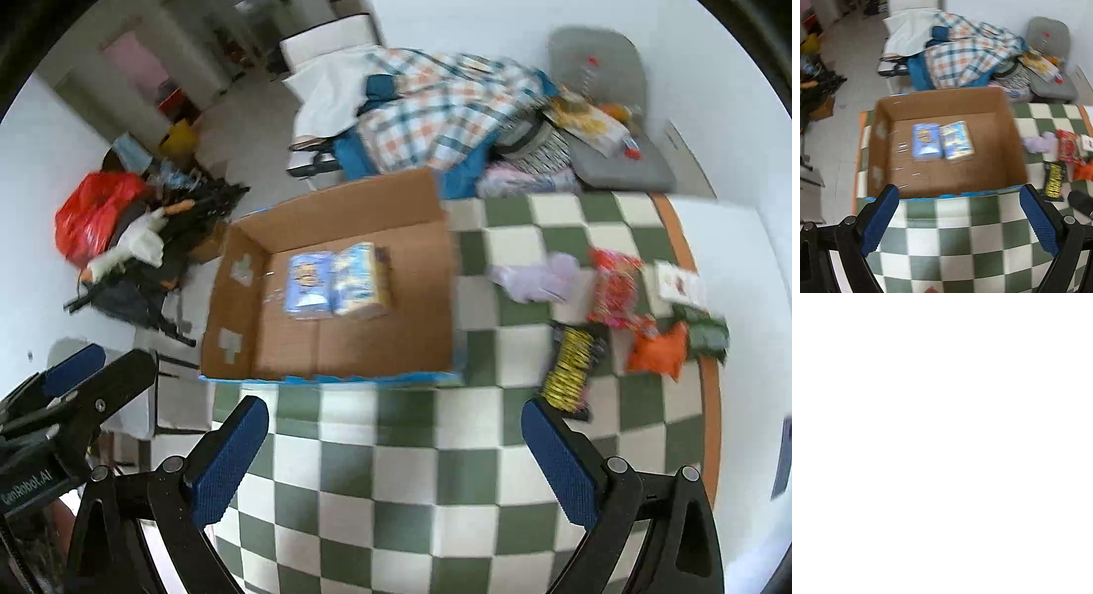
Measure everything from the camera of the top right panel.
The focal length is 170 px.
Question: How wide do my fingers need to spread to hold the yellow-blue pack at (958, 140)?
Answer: Approx. 0.071 m

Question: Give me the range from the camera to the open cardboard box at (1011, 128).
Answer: Approx. 0.379 m

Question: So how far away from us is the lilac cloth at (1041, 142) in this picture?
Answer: Approx. 0.422 m

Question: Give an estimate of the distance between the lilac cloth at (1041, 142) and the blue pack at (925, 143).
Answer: Approx. 0.314 m

